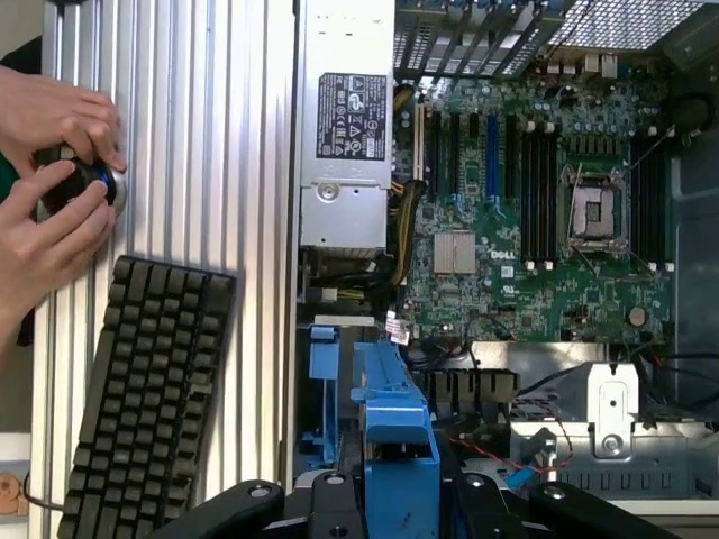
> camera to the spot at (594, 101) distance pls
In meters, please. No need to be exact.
0.48 m
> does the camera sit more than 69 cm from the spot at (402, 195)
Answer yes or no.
no
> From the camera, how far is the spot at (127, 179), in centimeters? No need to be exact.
48 cm
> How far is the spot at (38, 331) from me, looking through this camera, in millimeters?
475 mm
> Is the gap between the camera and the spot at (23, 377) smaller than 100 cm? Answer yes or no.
yes
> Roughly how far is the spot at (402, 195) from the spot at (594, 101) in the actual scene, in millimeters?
266 mm
